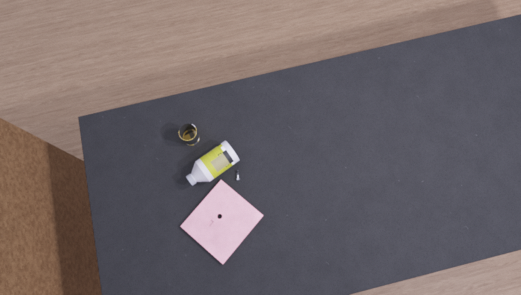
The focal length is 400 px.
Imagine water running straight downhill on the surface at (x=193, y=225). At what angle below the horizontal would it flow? 0°
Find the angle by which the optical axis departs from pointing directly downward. 15°
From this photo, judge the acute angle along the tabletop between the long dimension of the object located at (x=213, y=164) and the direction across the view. 36°
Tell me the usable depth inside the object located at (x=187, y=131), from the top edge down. 54 millimeters
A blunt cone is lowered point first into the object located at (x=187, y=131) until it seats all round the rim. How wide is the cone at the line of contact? 46 millimeters
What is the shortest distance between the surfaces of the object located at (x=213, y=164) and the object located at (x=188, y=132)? 49 millimeters
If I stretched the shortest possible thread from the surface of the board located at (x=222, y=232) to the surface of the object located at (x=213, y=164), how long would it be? 15 millimeters
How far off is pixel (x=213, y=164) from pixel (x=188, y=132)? 144 millimeters
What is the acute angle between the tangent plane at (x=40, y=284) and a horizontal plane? 90°
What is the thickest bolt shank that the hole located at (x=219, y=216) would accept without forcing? 13 millimeters
